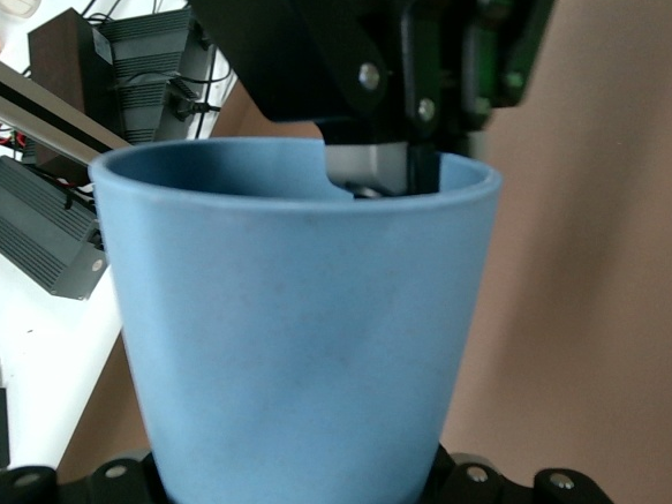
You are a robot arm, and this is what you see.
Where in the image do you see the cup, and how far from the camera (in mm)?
column 299, row 316, 76 mm

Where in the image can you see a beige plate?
I'd need a view that shows the beige plate, and this one doesn't.

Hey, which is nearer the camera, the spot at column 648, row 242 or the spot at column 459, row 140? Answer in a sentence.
Pretty sure it's the spot at column 459, row 140.

